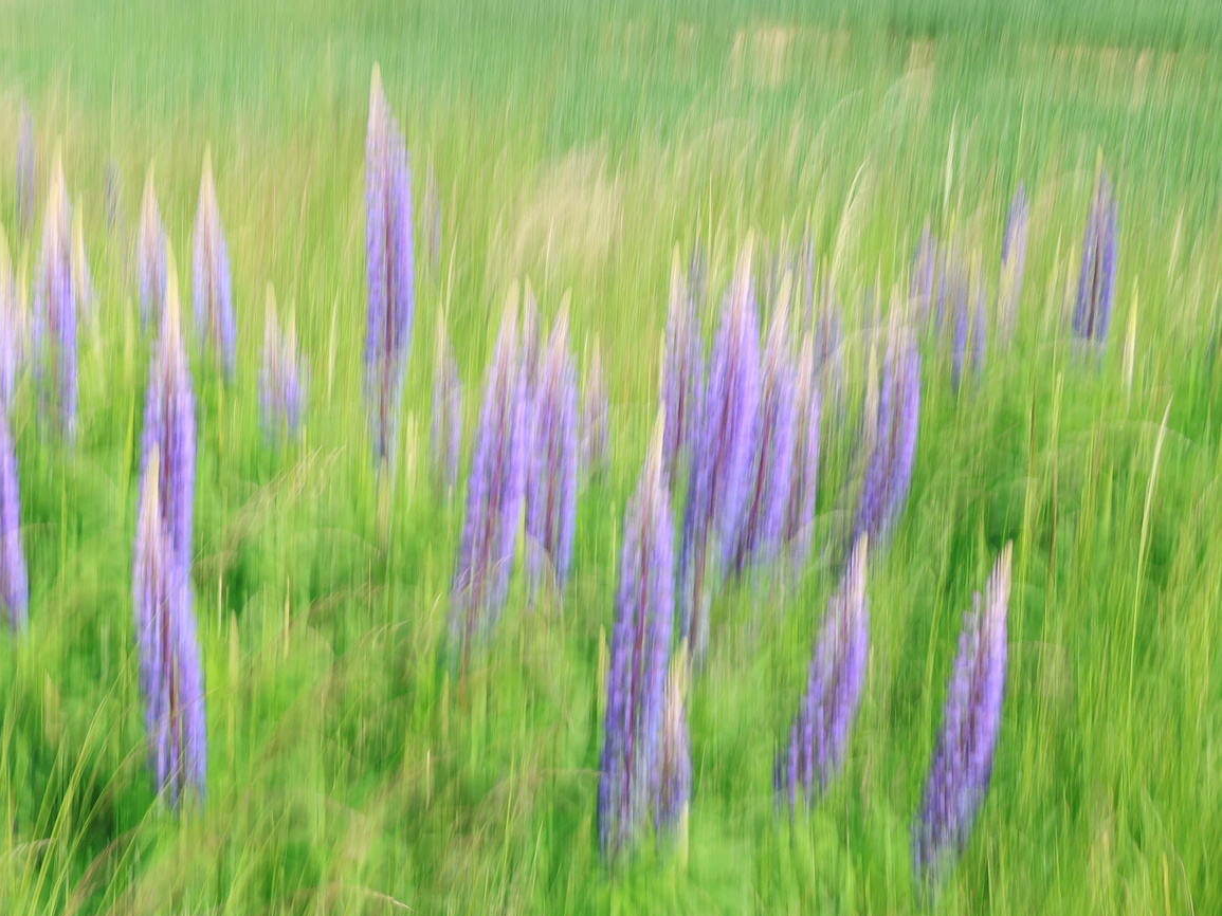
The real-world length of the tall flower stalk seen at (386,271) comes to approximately 0.4 meters.
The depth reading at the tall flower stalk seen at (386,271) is 2.1 meters.
